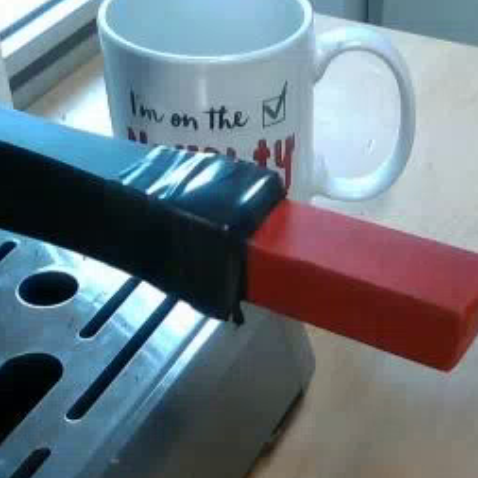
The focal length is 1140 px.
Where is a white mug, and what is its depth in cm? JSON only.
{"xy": [216, 59], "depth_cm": 40.9}
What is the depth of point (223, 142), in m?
0.43
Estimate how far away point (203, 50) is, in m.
0.48
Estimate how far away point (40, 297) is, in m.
0.37
